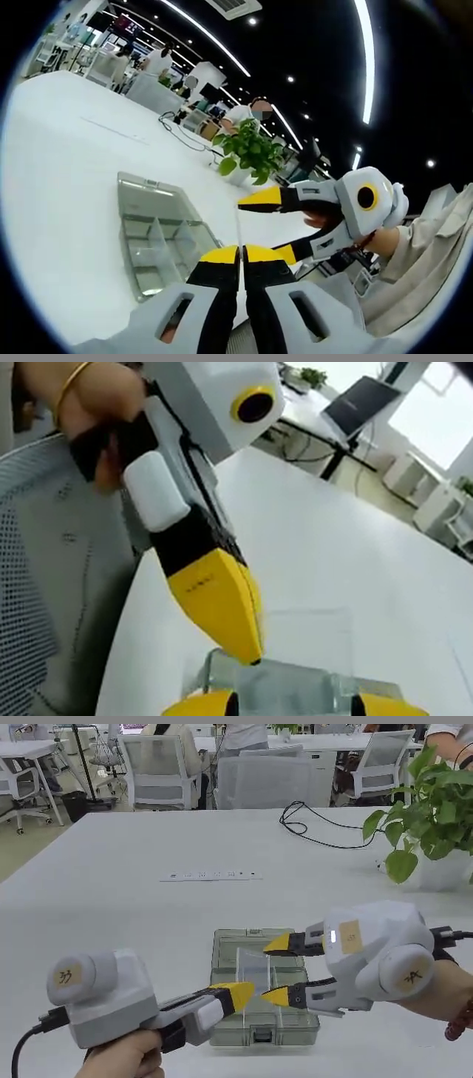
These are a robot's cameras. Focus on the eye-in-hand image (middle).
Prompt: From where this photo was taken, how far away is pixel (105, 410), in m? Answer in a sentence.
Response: The camera sees pixel (105, 410) at a depth of 0.141 m.

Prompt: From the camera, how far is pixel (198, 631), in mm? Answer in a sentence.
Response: From the viewpoint of this photo, pixel (198, 631) is 289 mm away.

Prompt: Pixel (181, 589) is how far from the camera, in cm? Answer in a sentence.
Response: The range from the camera to pixel (181, 589) is 11.5 cm.

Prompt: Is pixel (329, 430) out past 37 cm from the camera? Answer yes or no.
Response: Yes

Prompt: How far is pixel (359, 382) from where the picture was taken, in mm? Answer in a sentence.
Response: The camera is separated from pixel (359, 382) by 914 mm.

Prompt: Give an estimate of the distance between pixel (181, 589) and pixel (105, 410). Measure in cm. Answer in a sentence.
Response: In the real scene, pixel (181, 589) and pixel (105, 410) are separated by 10.7 cm, point to point.

